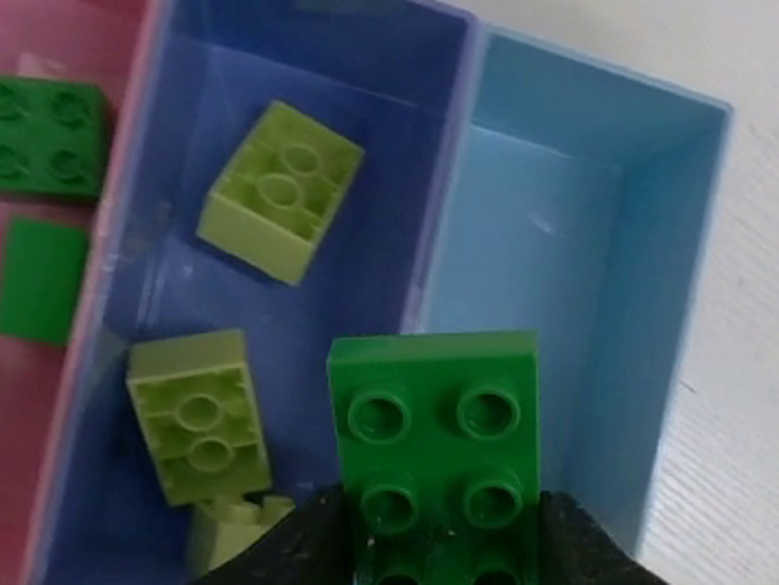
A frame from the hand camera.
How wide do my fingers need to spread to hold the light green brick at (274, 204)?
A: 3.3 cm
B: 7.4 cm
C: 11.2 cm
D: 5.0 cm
A

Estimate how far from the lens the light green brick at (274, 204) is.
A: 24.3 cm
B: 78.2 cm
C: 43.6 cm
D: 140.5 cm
A

